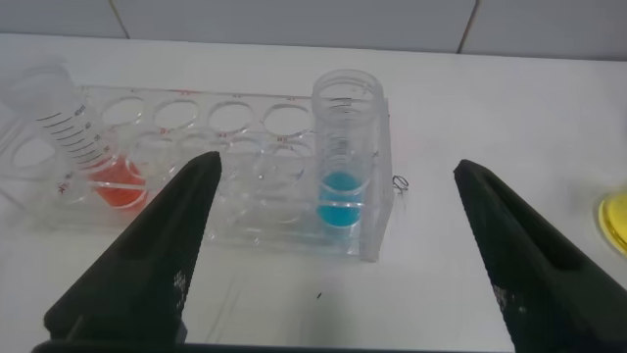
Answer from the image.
From the viewpoint of this photo, pixel (x=614, y=144) is 27.6 centimeters away.
The depth at pixel (x=567, y=104) is 30.9 centimeters.
The distance between the lens and pixel (x=456, y=42) is 35.3 centimeters.
In camera coordinates, pixel (x=389, y=137) has a depth of 28.2 centimeters.
The distance between the lens and pixel (x=120, y=76) is 35.5 centimeters.
From the camera's viewpoint, the farther of pixel (x=310, y=40) and pixel (x=299, y=231) is pixel (x=310, y=40).
